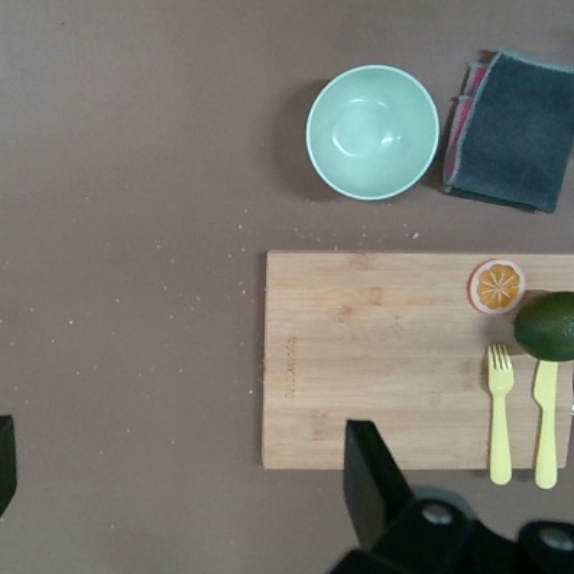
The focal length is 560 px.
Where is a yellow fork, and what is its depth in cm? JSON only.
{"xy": [500, 412], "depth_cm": 58.0}
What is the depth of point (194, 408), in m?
0.60
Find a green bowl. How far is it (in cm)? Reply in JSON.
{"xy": [373, 132], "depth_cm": 53.7}
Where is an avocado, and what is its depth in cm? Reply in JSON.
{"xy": [564, 326], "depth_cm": 51.0}
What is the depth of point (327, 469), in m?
0.60
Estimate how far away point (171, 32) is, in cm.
53.6
